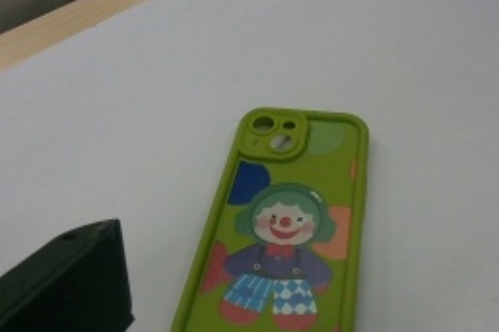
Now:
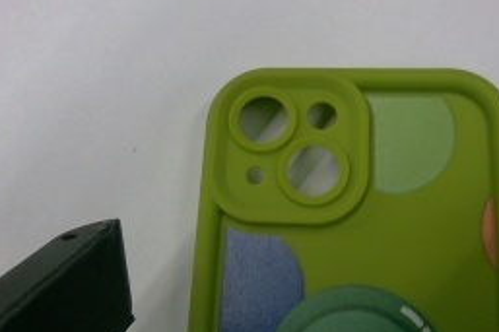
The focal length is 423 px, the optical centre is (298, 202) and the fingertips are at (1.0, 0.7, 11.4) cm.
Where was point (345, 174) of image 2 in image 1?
[294, 144]
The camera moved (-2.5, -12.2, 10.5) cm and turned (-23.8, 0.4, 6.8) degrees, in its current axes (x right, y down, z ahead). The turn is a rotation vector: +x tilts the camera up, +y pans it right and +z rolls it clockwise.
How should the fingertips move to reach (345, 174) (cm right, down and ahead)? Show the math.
Match in image 1: (294, 144)
Lens distortion: small
With the camera's turn undone = (294, 144) rotated by (23.8, -0.4, -6.8) degrees = (270, -57)
Shift in y = -57 - 174 = -231 px
Pixels from centre = -57 - 202 = -259 px
Depth = (focal length · move down - pixels from centre · move ahead) / shift = (423 · (-12.2) - (-259) · 10.5) / (-231) = (-5160.6 - (-2719.5)) / (-231) = -2441.1 / (-231) = 10.6 cm
Right of the camera = (x - centre x) · depth / focal length = (345 - 298) · 10.6 / 423 = 1.2 cm
Down from the camera = (y - centre y) · depth / focal length = (174 - 202) · 10.6 / 423 = -0.7 cm
From the fingertips = (right, down, depth) - fingertips = (1.2, -0.7, 10.6) - (1.0, 0.7, 11.4) = (0.2, -1.4, -0.8) cm
Between the fingers? maybe
